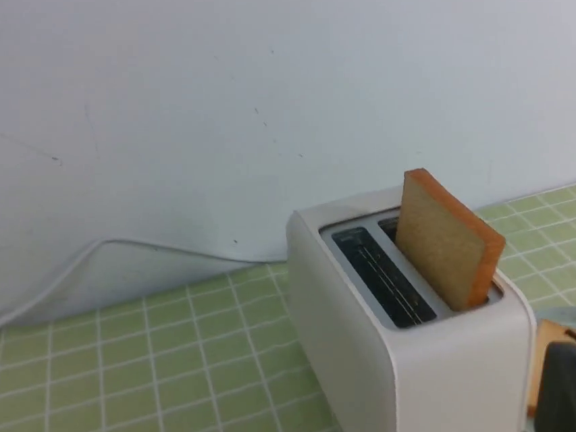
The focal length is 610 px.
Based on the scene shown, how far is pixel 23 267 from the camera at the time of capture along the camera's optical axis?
26.77 inches

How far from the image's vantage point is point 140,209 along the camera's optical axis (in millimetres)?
687

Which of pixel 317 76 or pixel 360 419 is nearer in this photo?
pixel 360 419

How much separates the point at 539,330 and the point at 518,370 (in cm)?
15.2

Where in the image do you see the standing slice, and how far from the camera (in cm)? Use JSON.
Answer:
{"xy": [445, 239], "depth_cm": 44.4}

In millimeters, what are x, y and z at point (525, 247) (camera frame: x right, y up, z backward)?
(299, -39, -746)

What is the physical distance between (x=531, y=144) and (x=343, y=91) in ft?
0.983

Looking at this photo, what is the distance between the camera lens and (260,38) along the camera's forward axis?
0.630m

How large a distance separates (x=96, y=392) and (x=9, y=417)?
7.5 cm

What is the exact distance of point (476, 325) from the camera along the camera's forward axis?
0.403m

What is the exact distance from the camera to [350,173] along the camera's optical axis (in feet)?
2.446

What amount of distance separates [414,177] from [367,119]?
0.245 metres

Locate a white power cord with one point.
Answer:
(81, 257)

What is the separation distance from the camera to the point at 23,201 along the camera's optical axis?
643mm

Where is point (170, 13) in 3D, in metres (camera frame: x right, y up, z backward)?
(-0.109, 0.190, -0.593)

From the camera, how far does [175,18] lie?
597 mm

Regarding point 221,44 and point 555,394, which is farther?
point 221,44

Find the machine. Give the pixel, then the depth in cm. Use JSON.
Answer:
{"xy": [411, 358], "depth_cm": 39.5}

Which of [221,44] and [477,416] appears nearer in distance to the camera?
[477,416]

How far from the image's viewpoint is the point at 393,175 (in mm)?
766
